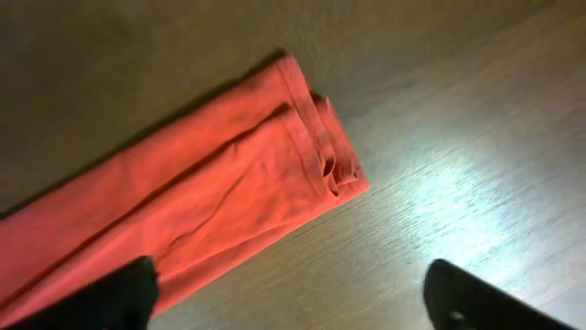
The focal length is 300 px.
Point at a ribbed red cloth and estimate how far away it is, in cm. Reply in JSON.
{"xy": [206, 192], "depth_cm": 26.1}
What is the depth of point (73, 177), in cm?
25.1
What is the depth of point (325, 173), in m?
0.268
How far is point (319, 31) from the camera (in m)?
0.247
